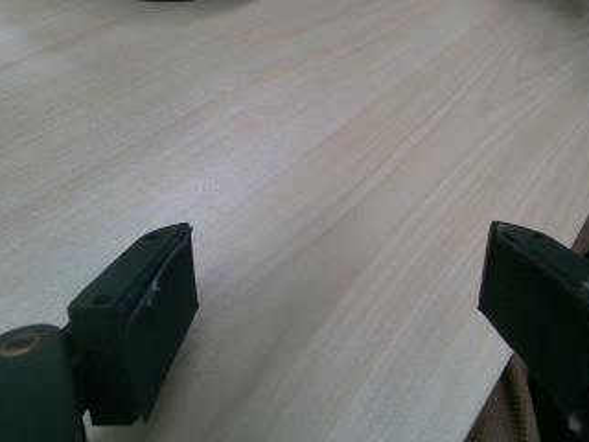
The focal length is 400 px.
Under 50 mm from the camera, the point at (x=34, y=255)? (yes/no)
no
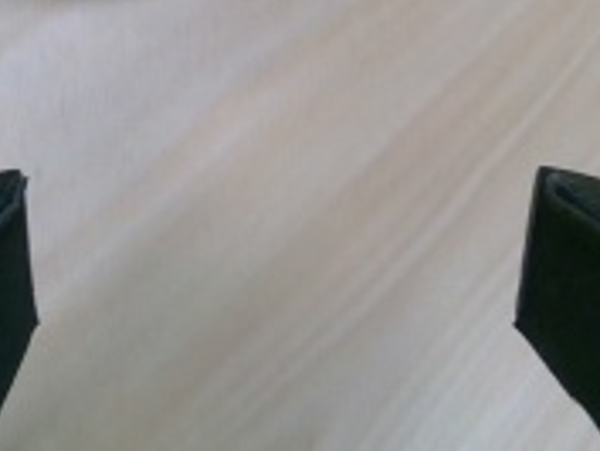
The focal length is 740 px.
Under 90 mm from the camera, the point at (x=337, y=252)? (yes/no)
no
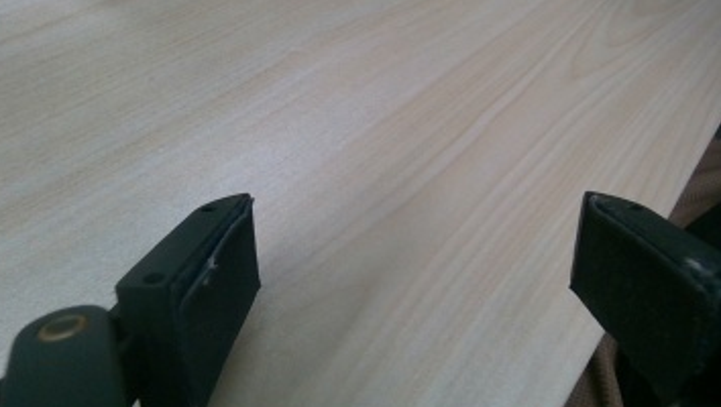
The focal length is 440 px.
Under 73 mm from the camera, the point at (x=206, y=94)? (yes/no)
no
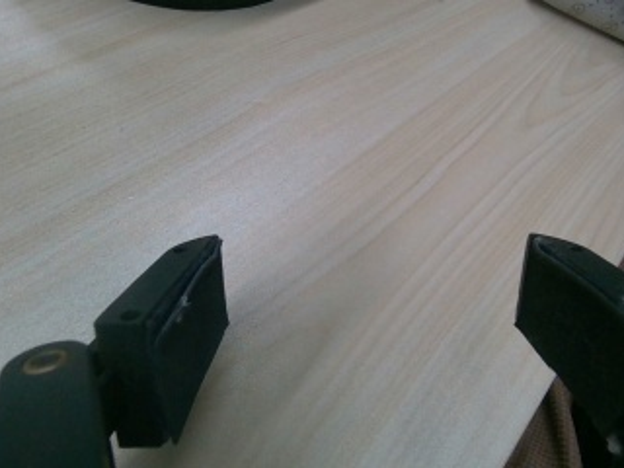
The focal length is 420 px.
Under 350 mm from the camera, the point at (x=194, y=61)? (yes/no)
yes
